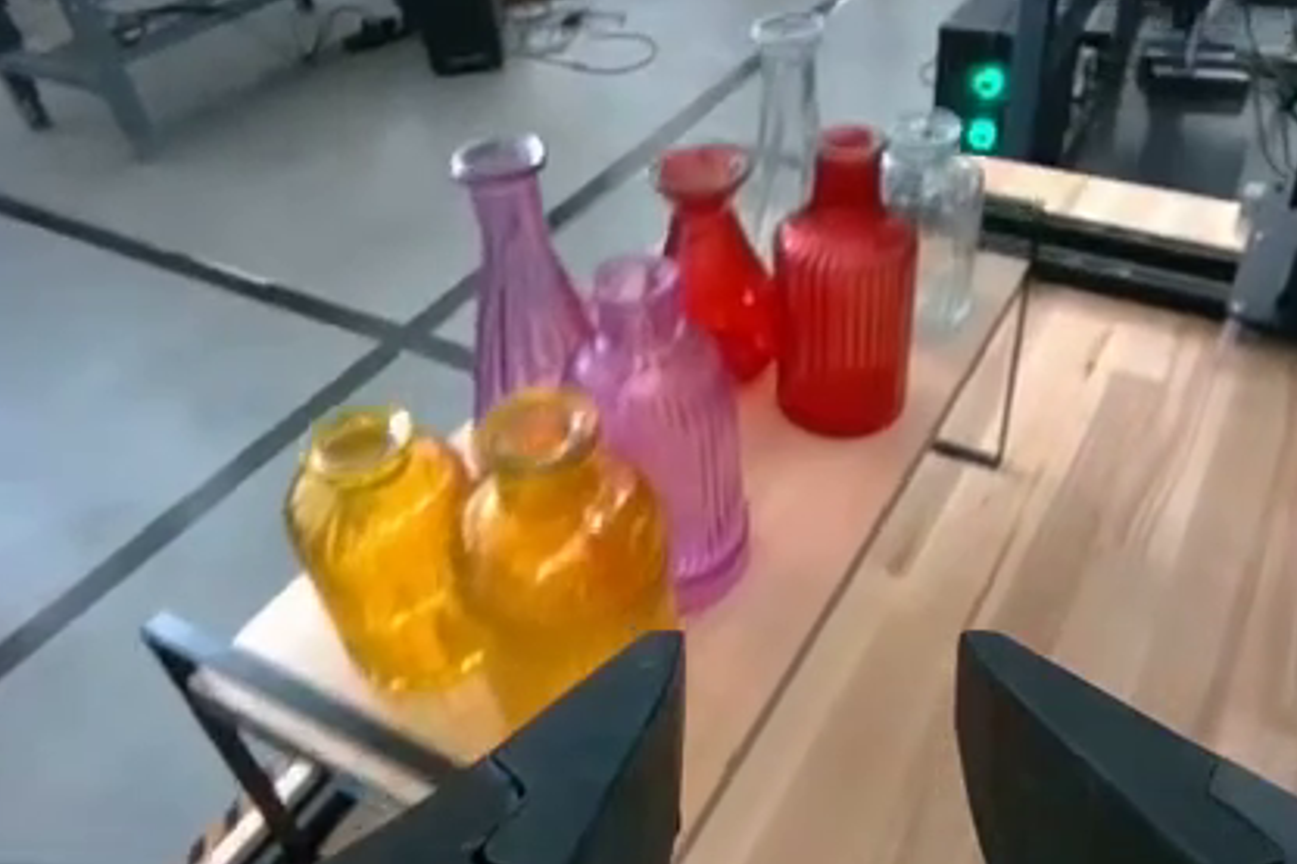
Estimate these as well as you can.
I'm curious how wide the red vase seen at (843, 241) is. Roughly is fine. Approx. 0.05 m
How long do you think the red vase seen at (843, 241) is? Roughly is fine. Approx. 0.13 m
